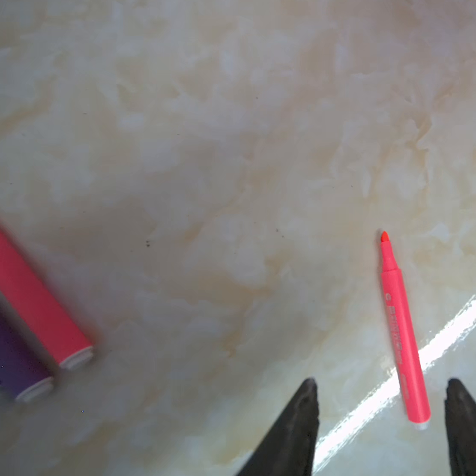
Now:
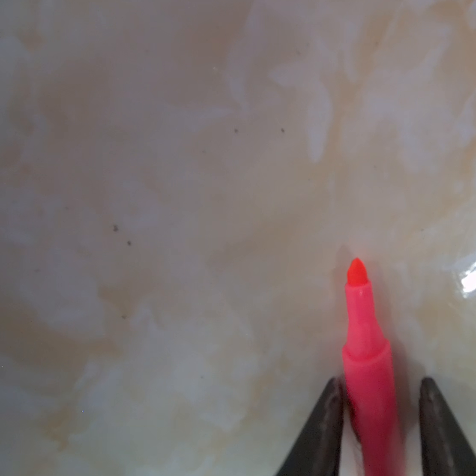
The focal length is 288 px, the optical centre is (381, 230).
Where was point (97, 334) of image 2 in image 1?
[260, 284]
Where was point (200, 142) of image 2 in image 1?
[318, 192]
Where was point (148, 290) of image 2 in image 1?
[289, 258]
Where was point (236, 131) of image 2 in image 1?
[333, 187]
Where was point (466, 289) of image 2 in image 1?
[430, 245]
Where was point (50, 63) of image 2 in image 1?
[257, 164]
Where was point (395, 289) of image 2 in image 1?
[401, 247]
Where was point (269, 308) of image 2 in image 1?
[346, 261]
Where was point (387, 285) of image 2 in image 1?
[398, 246]
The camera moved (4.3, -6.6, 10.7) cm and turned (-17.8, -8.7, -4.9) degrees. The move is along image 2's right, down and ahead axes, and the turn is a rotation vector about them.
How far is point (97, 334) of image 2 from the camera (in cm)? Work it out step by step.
Match in image 1: (260, 284)
Lens distortion: small, but non-square pixels can throw off triangulation
Depth by eye ≈ 9.4 cm
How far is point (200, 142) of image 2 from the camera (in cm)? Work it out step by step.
Match in image 1: (318, 192)
Lens distortion: small, but non-square pixels can throw off triangulation
Depth by eye ≈ 8.3 cm
